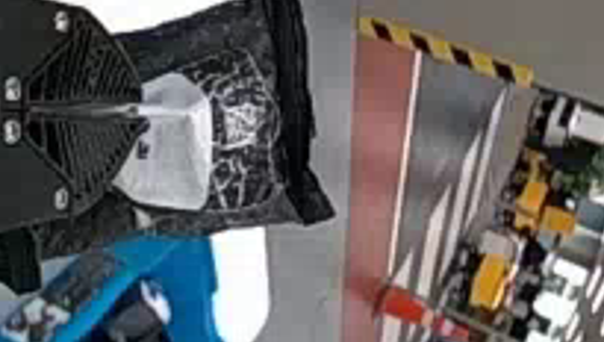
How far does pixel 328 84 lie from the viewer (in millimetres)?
2821

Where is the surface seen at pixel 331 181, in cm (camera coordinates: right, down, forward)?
(15.8, 4.8, 332.7)

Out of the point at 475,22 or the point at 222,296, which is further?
the point at 475,22

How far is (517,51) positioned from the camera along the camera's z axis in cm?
246.7

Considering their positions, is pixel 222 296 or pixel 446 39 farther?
pixel 446 39

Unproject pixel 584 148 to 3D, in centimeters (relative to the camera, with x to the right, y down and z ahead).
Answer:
(431.1, -33.6, 946.6)

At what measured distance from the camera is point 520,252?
28.793 ft

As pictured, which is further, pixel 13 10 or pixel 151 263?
pixel 151 263

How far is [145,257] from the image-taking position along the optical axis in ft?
1.65

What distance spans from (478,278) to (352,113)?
5574 millimetres

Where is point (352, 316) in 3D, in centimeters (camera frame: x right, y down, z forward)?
(36.4, 102.6, 463.0)

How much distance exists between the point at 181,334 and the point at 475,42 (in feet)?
7.12

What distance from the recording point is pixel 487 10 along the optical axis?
7.973 ft

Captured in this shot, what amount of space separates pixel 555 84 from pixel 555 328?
700.4 centimetres

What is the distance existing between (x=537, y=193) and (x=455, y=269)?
195.4 cm

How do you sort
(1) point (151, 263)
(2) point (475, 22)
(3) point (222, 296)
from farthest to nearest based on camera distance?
(2) point (475, 22)
(3) point (222, 296)
(1) point (151, 263)

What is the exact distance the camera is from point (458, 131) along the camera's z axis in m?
5.46

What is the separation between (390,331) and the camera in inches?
233.34

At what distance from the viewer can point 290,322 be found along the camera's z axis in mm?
3571

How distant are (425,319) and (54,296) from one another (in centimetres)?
497.7

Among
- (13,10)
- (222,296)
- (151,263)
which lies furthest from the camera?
(222,296)

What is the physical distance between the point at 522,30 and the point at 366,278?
8.615 feet

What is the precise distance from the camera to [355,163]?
3.52 m
